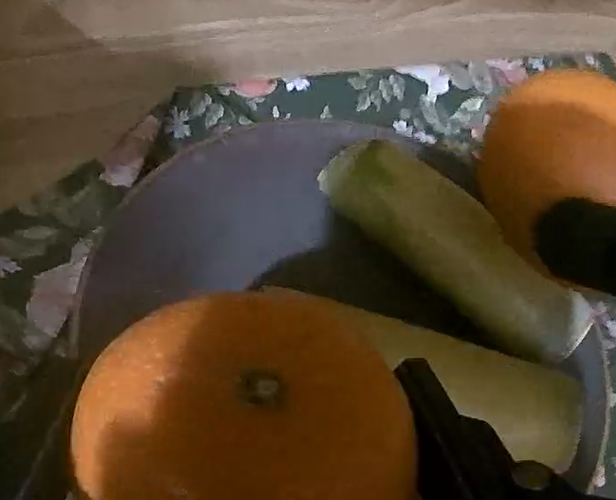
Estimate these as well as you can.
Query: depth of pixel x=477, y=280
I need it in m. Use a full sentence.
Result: In this image, the depth of pixel x=477, y=280 is roughly 0.183 m.
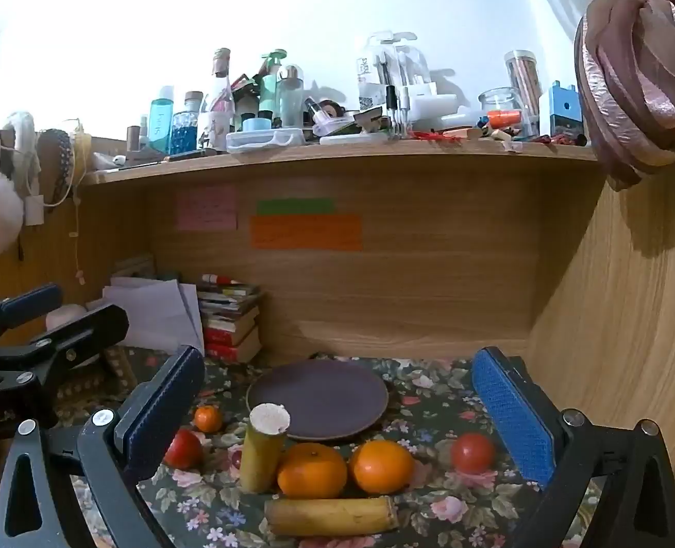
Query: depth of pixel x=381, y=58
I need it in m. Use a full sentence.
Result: In this image, the depth of pixel x=381, y=58 is roughly 0.411 m.
